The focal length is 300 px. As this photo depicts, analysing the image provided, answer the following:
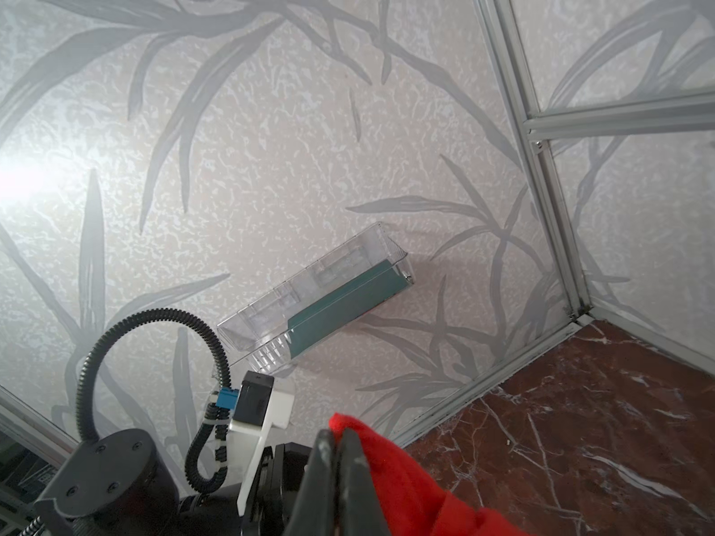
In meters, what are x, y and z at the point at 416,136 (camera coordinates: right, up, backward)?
(0.098, 0.213, -0.532)

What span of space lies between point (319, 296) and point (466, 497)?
404 millimetres

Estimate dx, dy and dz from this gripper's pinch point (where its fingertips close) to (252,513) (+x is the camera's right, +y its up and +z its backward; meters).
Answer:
(-0.069, -0.119, -0.123)

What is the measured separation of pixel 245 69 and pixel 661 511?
78.7 cm

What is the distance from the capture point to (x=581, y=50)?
0.429 m

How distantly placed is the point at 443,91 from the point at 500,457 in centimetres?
59.1

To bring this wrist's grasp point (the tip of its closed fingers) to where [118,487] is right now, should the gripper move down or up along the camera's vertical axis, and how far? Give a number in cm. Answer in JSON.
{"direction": "down", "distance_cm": 8.3}

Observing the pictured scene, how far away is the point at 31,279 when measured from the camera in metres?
0.449

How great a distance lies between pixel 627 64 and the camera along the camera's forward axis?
1.294 feet

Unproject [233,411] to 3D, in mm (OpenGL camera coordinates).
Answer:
(-104, -112, -243)

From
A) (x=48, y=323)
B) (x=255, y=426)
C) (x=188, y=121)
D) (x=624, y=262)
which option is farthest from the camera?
(x=624, y=262)

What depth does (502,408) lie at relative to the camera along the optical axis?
606 millimetres

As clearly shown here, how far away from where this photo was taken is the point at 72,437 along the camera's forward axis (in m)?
0.543

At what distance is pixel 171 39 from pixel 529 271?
75.2 centimetres

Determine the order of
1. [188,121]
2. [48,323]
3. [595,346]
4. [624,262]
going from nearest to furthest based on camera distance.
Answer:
[188,121], [48,323], [624,262], [595,346]

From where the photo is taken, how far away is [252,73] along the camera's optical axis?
44.2 centimetres

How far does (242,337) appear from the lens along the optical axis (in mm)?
568

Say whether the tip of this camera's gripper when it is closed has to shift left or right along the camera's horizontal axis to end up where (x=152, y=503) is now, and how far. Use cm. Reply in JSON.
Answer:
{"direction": "left", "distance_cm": 13.4}

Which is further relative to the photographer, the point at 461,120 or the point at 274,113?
the point at 461,120

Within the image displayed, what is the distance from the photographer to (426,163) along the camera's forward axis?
21.72 inches

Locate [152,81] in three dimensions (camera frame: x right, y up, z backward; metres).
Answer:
(-0.297, 0.253, -0.413)

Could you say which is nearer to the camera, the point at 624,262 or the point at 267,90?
the point at 267,90

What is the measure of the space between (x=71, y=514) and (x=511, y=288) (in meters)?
0.727

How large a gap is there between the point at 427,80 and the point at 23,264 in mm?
711

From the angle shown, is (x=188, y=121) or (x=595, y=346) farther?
(x=595, y=346)

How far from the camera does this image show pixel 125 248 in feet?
1.545

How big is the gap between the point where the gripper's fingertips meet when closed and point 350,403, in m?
0.634
